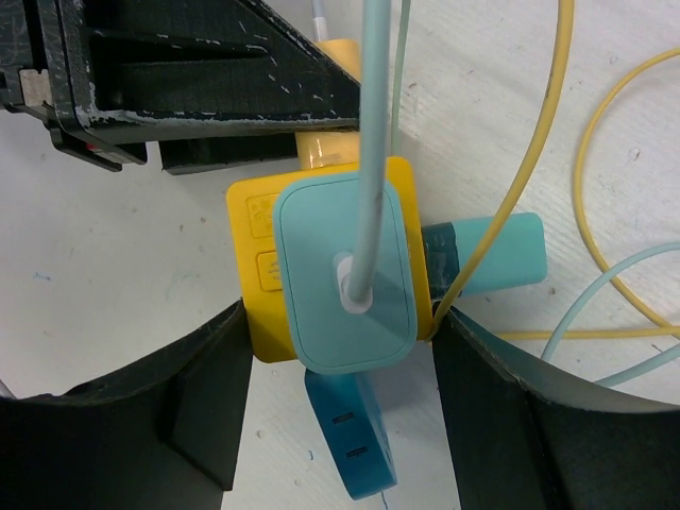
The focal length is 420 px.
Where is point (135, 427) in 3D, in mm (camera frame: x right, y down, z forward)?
(-32, 25, 63)

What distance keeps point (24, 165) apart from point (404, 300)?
299mm

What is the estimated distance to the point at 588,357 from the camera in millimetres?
178

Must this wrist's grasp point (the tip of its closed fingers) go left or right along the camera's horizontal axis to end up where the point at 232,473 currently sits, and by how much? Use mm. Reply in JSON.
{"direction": "left", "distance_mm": 31}

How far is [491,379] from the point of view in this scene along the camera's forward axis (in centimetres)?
8.9

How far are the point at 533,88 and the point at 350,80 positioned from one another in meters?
0.097

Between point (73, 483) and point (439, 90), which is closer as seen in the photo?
point (73, 483)

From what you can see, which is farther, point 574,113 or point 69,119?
point 574,113

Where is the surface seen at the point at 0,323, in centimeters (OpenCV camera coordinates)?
(-24.3, 4.3, 28.9)

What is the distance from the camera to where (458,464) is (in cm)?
11.5

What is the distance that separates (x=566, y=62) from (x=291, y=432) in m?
0.221

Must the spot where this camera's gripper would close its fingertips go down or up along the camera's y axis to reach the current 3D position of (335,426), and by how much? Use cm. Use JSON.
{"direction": "down", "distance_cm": 3.7}

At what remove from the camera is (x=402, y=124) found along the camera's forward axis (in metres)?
0.202

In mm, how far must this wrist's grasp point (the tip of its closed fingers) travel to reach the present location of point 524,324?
88

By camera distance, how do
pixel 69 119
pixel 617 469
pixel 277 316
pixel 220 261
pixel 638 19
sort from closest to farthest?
pixel 617 469
pixel 69 119
pixel 277 316
pixel 638 19
pixel 220 261

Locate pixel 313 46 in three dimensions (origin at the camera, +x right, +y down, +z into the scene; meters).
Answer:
(-0.011, -0.068, 0.132)

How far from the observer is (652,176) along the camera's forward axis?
17.0cm

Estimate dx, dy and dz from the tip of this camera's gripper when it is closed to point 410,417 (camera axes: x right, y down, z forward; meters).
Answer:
(0.031, 0.057, 0.052)

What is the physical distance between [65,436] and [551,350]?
0.182 metres

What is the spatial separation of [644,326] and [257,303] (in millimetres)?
157

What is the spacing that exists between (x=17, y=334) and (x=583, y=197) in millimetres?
354

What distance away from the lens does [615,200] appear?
6.87 inches

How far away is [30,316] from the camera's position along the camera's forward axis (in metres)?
0.280

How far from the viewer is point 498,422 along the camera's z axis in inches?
3.32

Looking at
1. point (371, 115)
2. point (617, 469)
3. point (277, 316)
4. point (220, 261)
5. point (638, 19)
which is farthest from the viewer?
point (220, 261)

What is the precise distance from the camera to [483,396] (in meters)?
0.093

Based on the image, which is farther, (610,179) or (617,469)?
(610,179)
